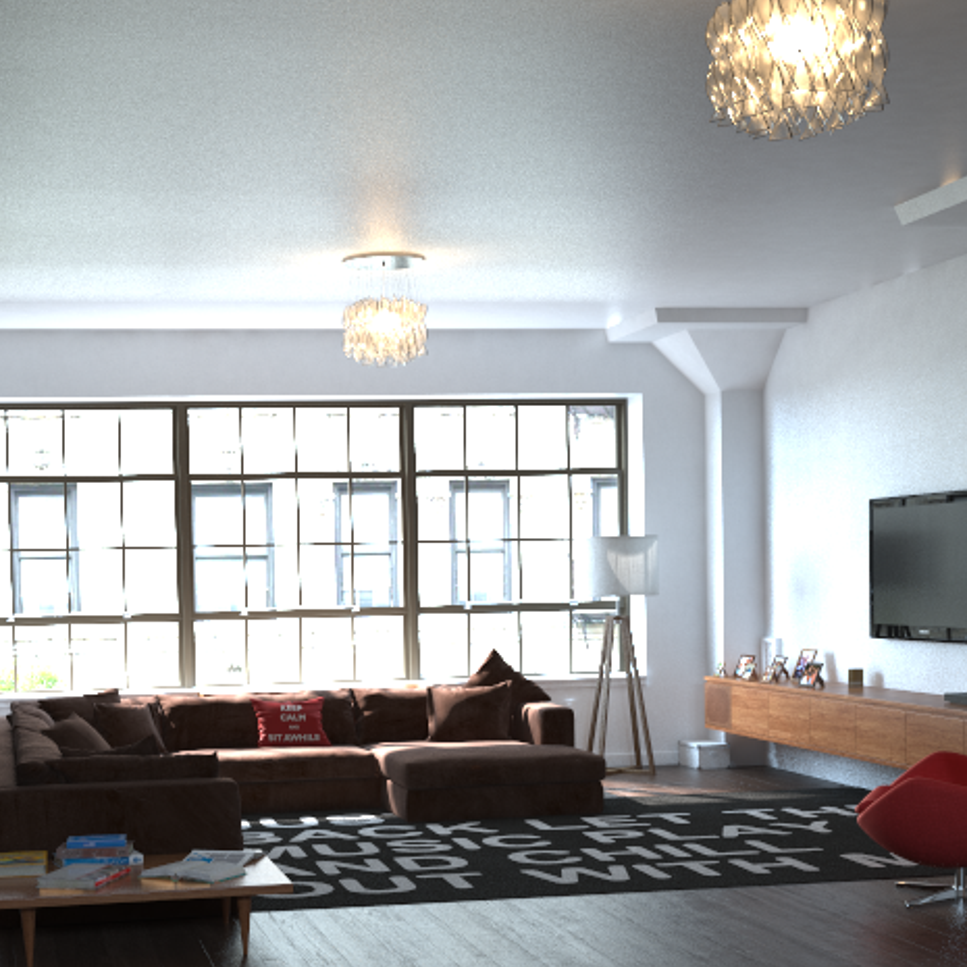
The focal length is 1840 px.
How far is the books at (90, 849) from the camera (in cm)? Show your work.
Edge pixels: (55, 855), (136, 853)
Actual size ≈ 31.6 cm
Size in pixels = √((136 − 55)² + (855 − 853)²) = 81 px
Depth = focal length × actual size ÷ size in pixels = 1840 × 31.6 ÷ 81 = 717.8 cm
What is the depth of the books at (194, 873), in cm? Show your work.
Edge pixels: (144, 869), (246, 874)
Actual size ≈ 37.7 cm
Size in pixels = √((246 − 144)² + (874 − 869)²) = 102 px
Depth = focal length × actual size ÷ size in pixels = 1840 × 37.7 ÷ 102 = 680.1 cm
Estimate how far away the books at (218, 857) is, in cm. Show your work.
Edge pixels: (187, 854), (261, 859)
Actual size ≈ 29.2 cm
Size in pixels = √((261 − 187)² + (859 − 854)²) = 74 px
Depth = focal length × actual size ÷ size in pixels = 1840 × 29.2 ÷ 74 = 726.1 cm
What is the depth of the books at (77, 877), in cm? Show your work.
Edge pixels: (41, 876), (124, 876)
Actual size ≈ 30.8 cm
Size in pixels = 124 − 41 = 83 px
Depth = focal length × actual size ÷ size in pixels = 1840 × 30.8 ÷ 83 = 682.8 cm
